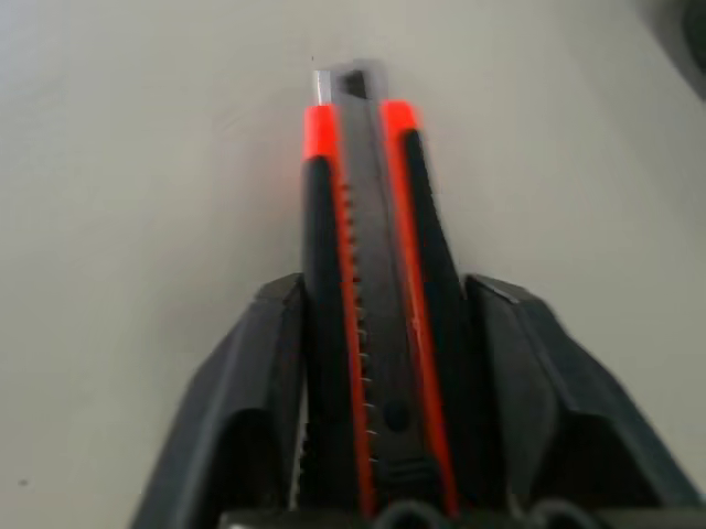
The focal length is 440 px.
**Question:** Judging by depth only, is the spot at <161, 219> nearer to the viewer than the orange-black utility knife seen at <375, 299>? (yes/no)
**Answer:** no

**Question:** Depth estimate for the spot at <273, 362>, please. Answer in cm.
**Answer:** 6.6 centimetres

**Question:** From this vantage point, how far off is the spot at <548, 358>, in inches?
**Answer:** 2.5 inches

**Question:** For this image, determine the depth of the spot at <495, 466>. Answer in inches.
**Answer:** 2.9 inches

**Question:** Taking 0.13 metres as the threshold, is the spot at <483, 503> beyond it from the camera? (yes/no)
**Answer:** no

